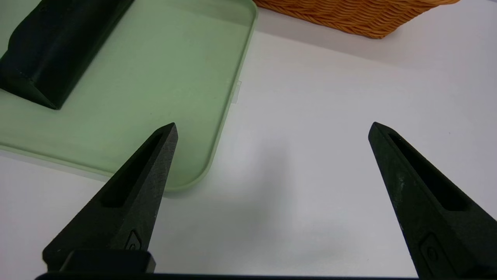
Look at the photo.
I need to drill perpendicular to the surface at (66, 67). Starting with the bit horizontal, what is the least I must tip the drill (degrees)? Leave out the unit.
19
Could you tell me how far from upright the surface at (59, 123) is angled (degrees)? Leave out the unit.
90
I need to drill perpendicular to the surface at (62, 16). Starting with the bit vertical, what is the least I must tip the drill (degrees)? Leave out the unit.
2
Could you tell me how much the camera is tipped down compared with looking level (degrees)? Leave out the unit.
63
